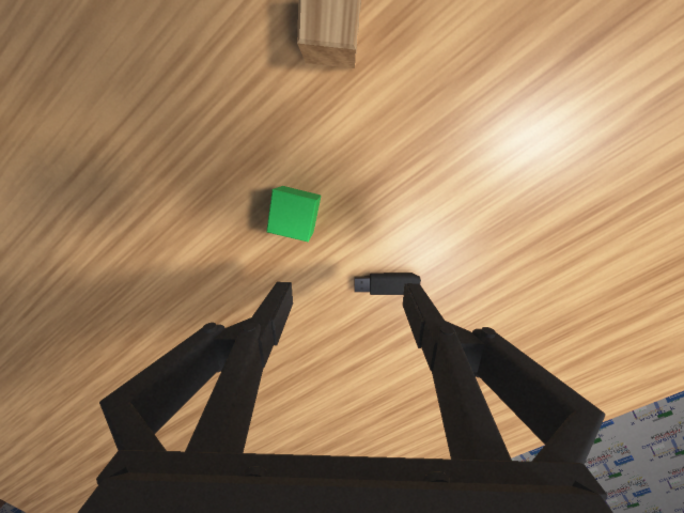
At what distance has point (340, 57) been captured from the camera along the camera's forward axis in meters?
0.135

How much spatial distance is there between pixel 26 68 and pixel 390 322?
0.296 meters

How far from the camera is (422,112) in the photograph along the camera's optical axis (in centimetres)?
15.7

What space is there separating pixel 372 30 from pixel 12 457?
55.3 centimetres

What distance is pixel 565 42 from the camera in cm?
14.3

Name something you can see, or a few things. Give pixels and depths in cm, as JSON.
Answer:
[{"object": "cube", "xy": [293, 213], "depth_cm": 15.4}, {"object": "USB stick", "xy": [385, 282], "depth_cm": 18.8}]

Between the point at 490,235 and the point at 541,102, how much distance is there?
3.36 inches

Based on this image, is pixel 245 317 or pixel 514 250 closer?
pixel 514 250

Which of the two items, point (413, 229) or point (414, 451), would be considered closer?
point (413, 229)

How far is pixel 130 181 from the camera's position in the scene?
0.580ft

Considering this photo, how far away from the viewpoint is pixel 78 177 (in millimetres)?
177

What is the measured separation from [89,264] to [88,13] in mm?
166

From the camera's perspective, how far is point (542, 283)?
195 mm

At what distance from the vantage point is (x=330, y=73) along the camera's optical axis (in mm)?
151

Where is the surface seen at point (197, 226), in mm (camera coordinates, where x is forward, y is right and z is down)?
(187, -107, -23)

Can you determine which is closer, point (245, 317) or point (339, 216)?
point (339, 216)

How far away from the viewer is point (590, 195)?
0.562 ft

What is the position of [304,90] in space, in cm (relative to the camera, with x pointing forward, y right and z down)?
(15.5, -2.3, -10.2)
